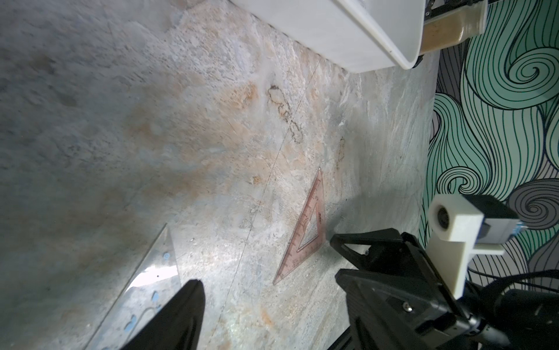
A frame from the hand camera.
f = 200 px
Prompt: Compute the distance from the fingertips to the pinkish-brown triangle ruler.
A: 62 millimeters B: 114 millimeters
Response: B

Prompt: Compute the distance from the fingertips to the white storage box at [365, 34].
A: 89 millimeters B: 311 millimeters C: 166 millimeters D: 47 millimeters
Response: C

